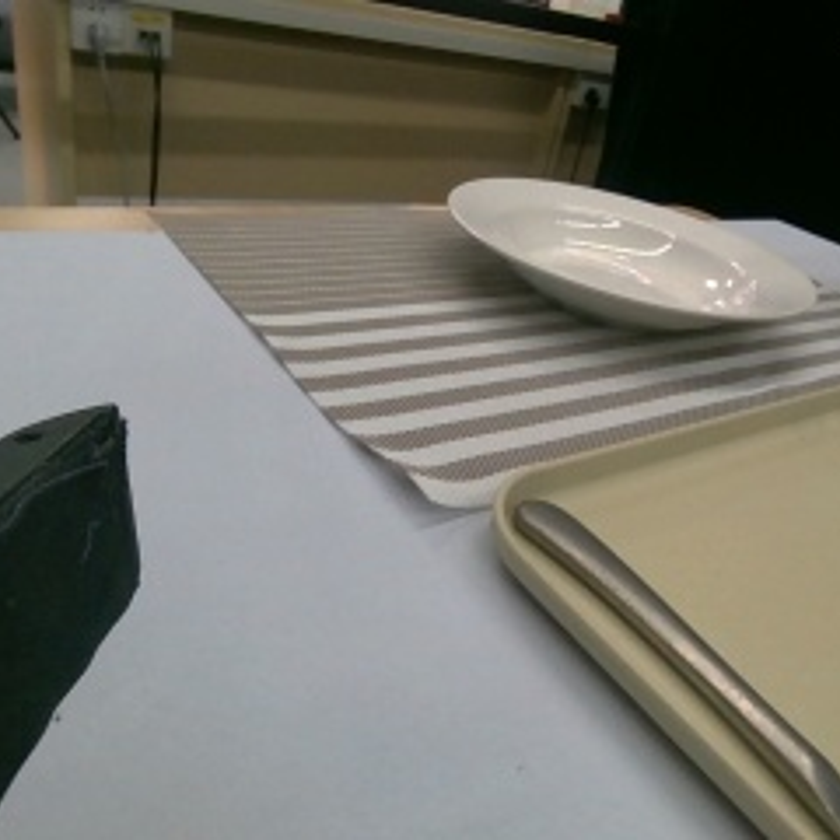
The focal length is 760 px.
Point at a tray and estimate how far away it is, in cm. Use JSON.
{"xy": [740, 502], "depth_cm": 27.9}
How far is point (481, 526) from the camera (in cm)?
24.2
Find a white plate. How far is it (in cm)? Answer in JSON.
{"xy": [624, 257], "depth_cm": 50.0}
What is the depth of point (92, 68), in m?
1.382
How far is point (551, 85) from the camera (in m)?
1.922
